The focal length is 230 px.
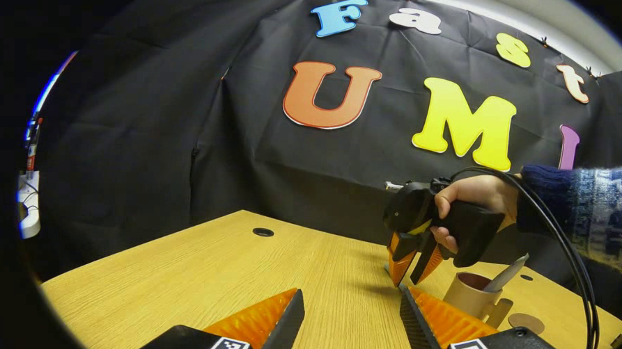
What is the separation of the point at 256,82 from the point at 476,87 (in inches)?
28.36

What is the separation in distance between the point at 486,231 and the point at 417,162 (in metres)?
0.437

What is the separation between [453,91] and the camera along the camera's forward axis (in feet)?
1.849

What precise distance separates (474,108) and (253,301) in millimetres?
781

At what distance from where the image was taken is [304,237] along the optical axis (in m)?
0.531

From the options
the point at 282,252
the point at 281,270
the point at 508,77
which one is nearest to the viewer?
the point at 281,270

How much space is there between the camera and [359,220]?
60.7 cm

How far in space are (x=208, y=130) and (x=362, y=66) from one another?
21.42 inches

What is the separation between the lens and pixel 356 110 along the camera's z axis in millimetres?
641

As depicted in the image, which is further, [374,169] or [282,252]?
[374,169]

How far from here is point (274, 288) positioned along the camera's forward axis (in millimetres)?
267

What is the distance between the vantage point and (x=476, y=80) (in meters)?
0.543

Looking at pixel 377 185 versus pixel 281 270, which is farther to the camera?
pixel 377 185

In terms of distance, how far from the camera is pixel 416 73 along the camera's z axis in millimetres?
610

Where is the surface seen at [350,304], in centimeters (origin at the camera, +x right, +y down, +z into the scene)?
(4.6, 20.3, 25.6)

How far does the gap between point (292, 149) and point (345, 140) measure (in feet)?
0.509

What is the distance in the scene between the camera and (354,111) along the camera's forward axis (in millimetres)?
641

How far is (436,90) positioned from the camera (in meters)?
0.582

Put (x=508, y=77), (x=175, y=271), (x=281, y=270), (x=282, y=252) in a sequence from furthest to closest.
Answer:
(x=508, y=77)
(x=282, y=252)
(x=281, y=270)
(x=175, y=271)

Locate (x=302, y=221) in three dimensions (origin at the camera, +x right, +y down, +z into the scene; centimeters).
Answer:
(-2.7, 15.5, 64.4)

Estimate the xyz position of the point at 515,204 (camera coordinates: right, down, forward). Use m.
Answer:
(0.217, 0.028, 0.162)

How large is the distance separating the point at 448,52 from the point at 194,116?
0.880 m

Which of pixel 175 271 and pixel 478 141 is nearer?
pixel 175 271
